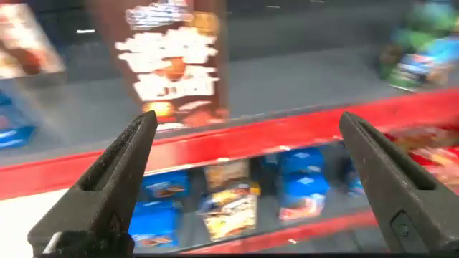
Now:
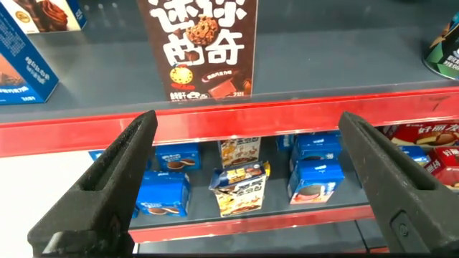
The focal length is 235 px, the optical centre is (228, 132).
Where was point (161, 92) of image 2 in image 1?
hidden
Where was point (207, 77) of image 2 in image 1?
[185, 109]
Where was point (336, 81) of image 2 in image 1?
[306, 100]
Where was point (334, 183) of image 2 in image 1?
[321, 195]
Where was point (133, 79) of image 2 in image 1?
[115, 115]
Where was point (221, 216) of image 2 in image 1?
[214, 240]
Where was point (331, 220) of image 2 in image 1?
[324, 232]
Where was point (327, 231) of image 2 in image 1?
[323, 244]
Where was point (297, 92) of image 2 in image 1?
[271, 113]
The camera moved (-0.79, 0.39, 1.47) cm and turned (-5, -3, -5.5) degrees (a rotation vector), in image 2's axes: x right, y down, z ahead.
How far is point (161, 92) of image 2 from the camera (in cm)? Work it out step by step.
Same point in image 1: hidden, so can't triangulate
Depth: about 26.4 cm
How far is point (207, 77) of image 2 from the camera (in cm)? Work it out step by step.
Same point in image 1: (185, 109)
Lens distortion: small
Without the rotation = (185, 109) rotated by (5, 3, 5.5) degrees = (201, 85)
Shift in y = 85 - 77 = 8 px, too small to triangulate
Depth: about 23.2 cm
